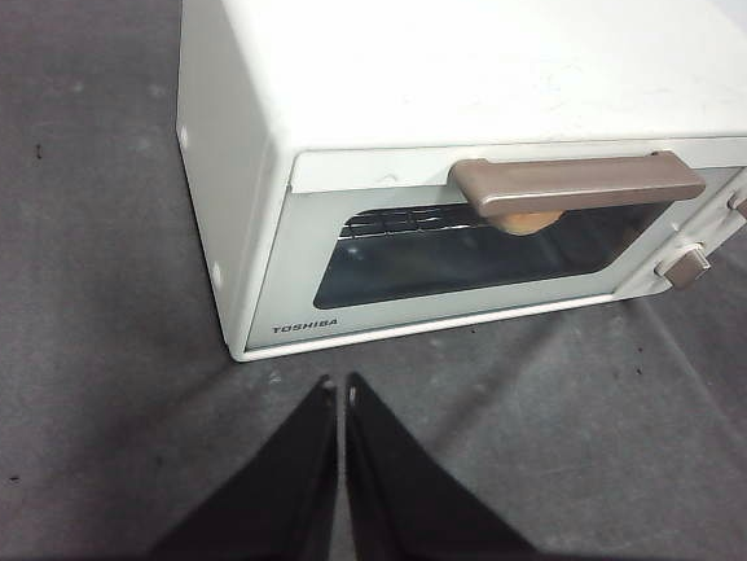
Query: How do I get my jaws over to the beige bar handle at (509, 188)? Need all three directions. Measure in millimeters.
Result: It's 72 millimeters to the right, 8 millimeters up and 132 millimeters forward.
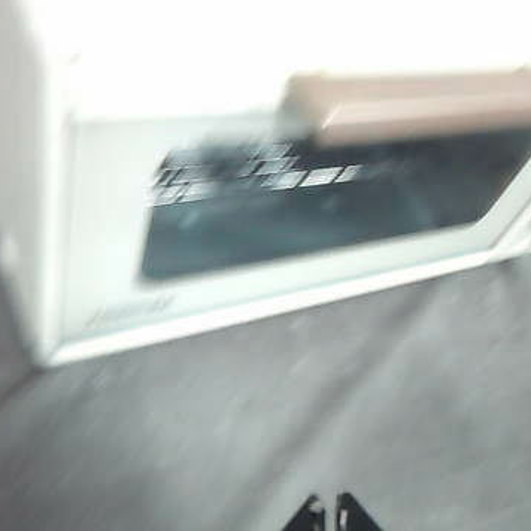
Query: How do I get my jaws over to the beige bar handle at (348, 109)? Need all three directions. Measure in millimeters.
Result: It's 6 millimeters to the right, 68 millimeters up and 139 millimeters forward.
